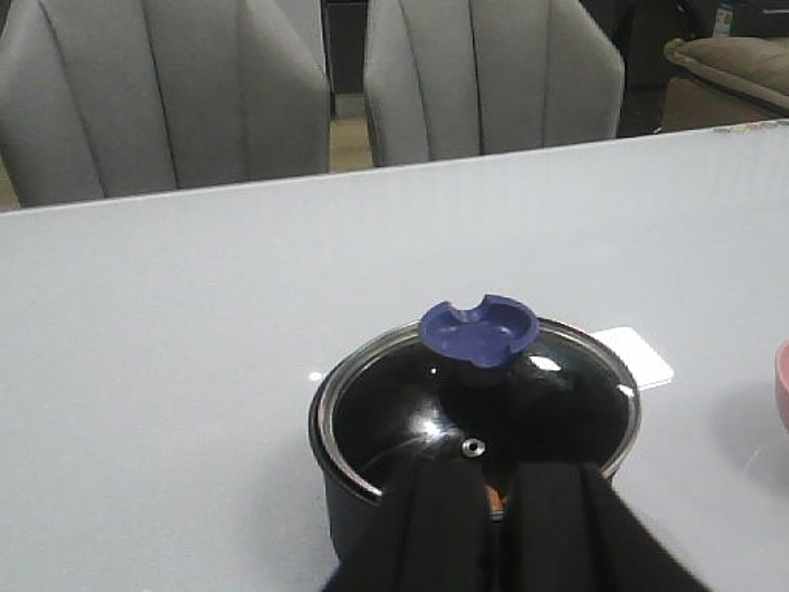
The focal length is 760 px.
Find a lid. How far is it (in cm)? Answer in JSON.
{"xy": [575, 380], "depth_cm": 41.0}
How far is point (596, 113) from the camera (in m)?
1.315
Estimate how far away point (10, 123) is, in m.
1.000
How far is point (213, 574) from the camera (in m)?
0.413
